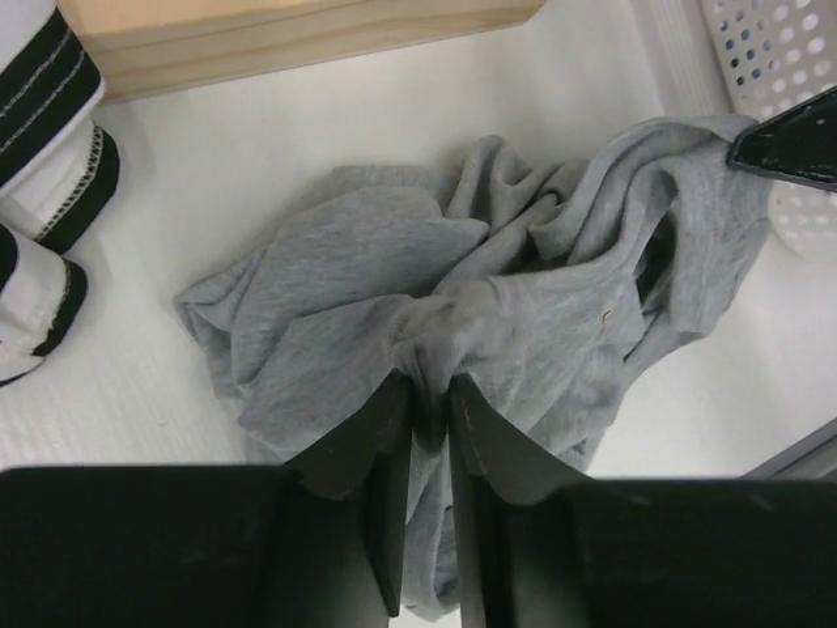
Pushing the white perforated plastic basket located at 774,45 rightward: does that bring it nearer the image centre? no
To approach the white perforated plastic basket located at 774,45, should a gripper at the image's centre head right or left in the picture? right
